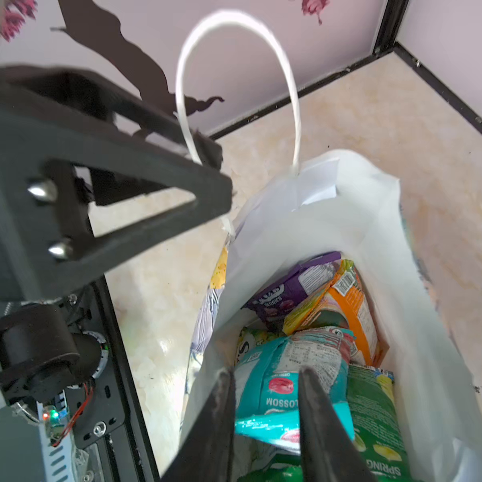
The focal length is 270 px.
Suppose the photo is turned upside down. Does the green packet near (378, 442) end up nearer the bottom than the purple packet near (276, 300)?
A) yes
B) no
B)
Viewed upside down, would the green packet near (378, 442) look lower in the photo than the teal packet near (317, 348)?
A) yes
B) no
B)
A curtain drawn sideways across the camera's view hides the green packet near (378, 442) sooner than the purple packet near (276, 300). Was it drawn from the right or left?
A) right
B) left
A)
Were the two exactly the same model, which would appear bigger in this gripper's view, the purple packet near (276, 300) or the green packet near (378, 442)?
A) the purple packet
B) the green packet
B)
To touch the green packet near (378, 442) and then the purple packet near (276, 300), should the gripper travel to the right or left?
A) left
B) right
A)
